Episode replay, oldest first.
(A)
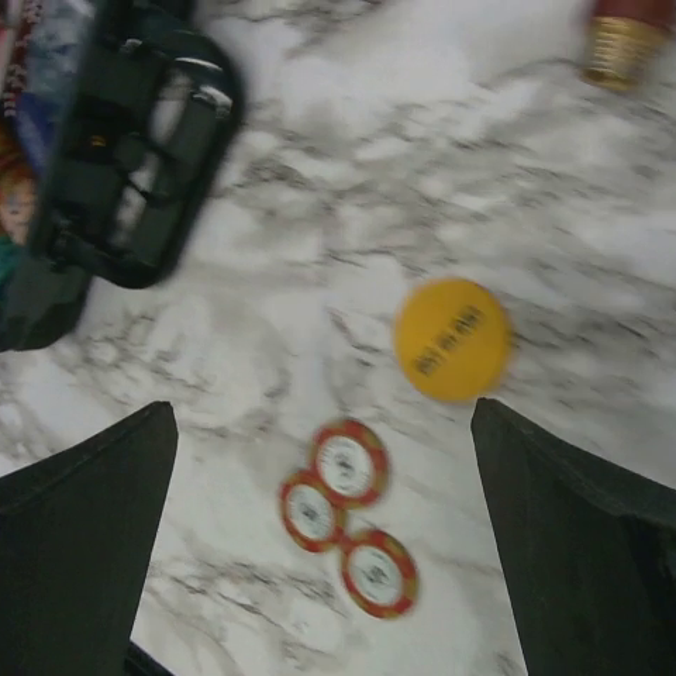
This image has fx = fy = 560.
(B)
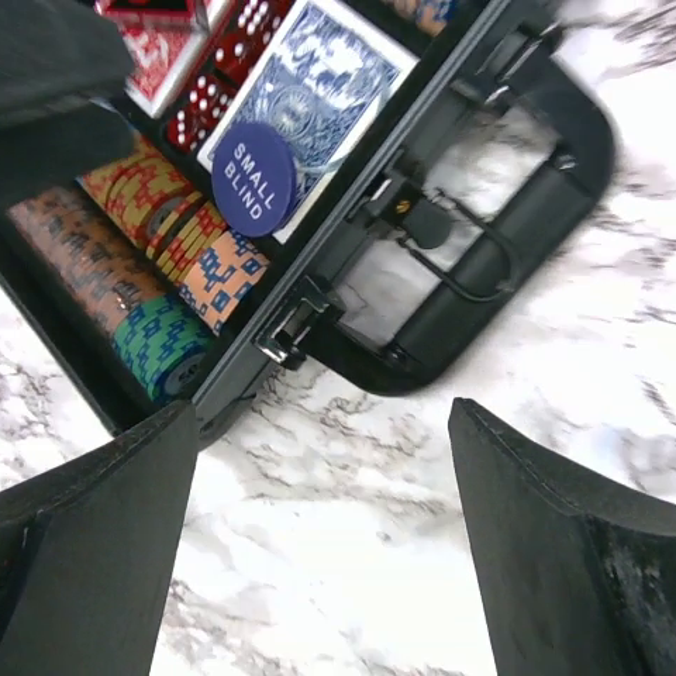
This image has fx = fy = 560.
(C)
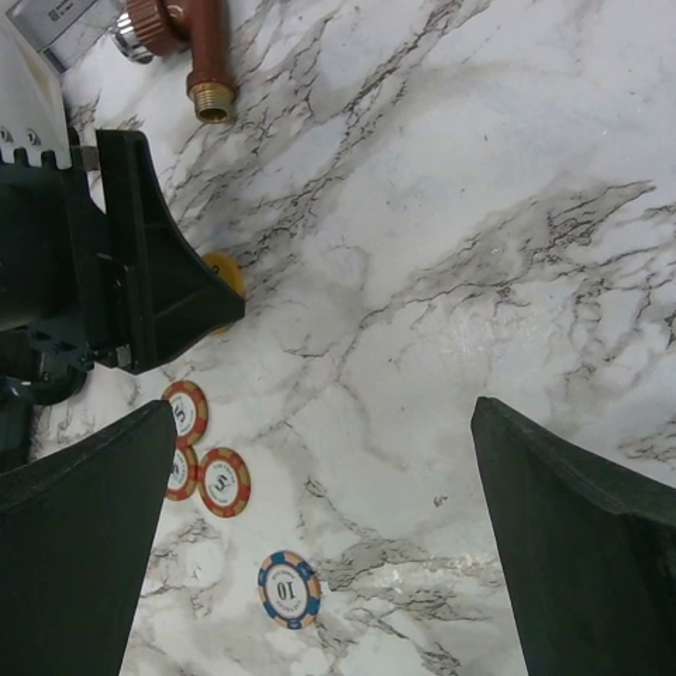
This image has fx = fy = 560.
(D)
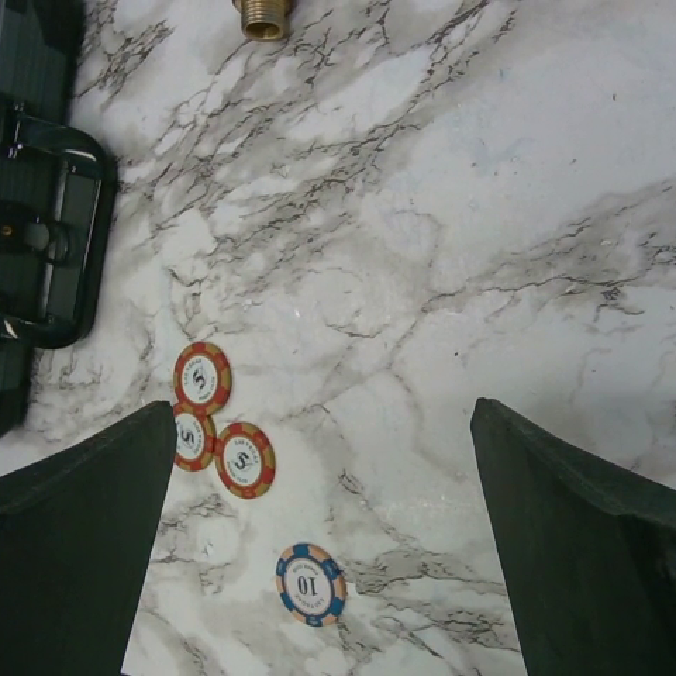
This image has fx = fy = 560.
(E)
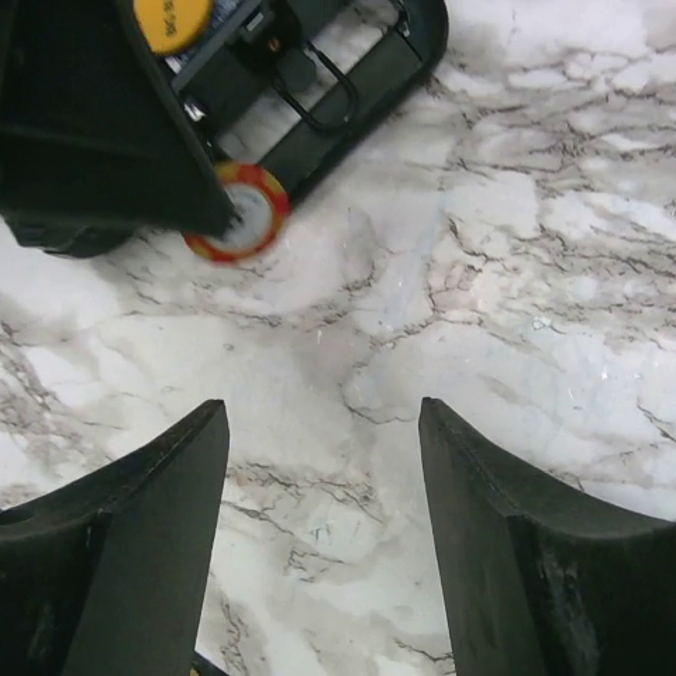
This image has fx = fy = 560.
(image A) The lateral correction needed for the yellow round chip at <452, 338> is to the right.
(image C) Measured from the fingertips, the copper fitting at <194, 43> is 25.5 cm away.
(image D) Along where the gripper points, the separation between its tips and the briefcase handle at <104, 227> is 19.1 cm.
